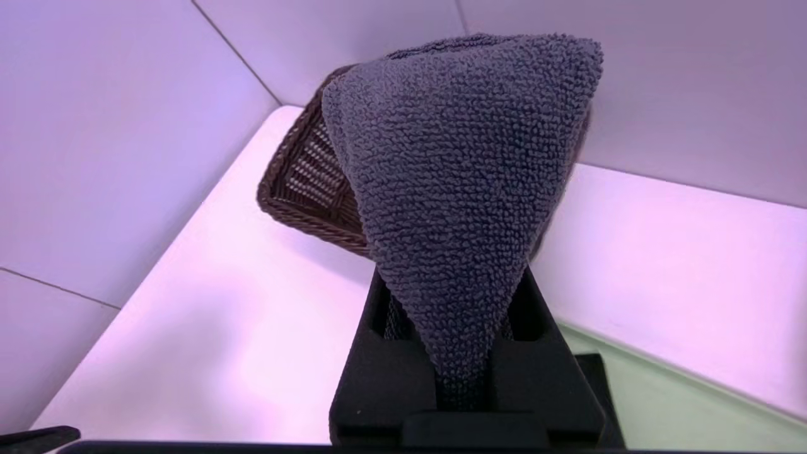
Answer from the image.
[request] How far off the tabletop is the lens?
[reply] 36.8 centimetres
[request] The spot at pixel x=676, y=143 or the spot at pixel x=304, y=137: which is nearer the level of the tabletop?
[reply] the spot at pixel x=676, y=143
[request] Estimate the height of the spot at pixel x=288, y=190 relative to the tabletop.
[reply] 7.9 centimetres
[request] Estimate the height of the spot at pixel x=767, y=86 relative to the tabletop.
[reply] 13.0 centimetres
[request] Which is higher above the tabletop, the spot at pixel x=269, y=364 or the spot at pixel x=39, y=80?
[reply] the spot at pixel x=39, y=80
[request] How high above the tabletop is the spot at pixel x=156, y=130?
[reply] 11.0 centimetres
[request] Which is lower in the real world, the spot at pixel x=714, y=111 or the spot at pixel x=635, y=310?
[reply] the spot at pixel x=635, y=310
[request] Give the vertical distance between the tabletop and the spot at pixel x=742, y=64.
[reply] 14.6 centimetres
